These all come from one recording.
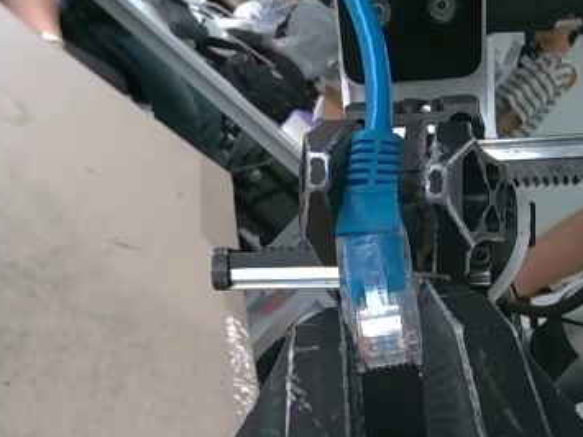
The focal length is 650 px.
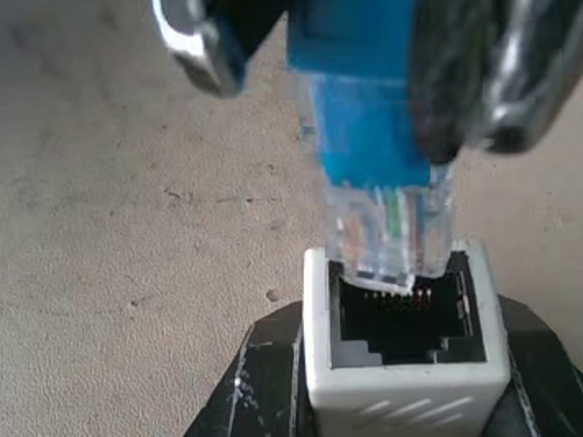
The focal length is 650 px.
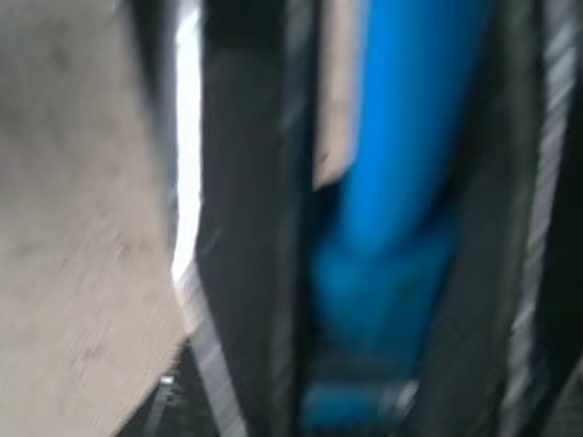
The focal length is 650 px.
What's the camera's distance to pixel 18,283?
12 cm
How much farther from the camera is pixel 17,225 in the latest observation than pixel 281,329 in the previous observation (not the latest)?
4 cm
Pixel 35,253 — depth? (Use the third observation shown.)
12 cm
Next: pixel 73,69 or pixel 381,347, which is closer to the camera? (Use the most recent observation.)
Pixel 381,347
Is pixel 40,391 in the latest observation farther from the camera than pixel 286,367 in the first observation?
Yep
